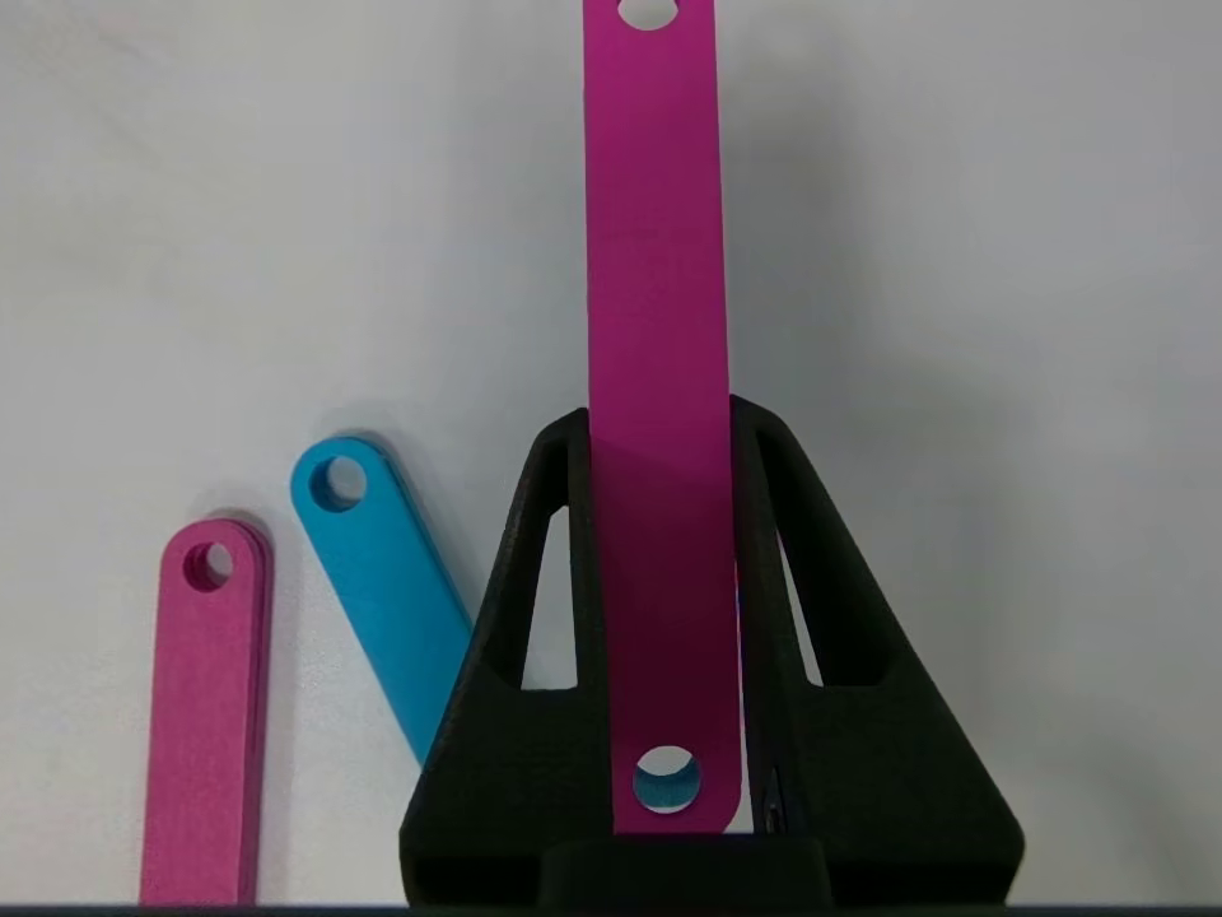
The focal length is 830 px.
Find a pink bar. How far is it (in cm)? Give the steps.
Pixel: (657, 310)
Edges: (591, 418), (728, 413)
Span in pixels = sqrt((728 - 591)**2 + (418 - 413)**2) = 137 px
Real span ~ 1.9 cm
Depth = focal length * real span / span in pixels = 830 * 1.9 / 137 = 11.5 cm
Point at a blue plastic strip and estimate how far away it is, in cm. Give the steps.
Pixel: (368, 539)
Edges: (347, 614), (443, 567)
Span in pixels = sqrt((443 - 347)**2 + (614 - 567)**2) = 107 px
Real span ~ 1.9 cm
Depth = focal length * real span / span in pixels = 830 * 1.9 / 107 = 14.7 cm
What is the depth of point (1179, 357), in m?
0.15
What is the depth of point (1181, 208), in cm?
15.6
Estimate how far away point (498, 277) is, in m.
0.16
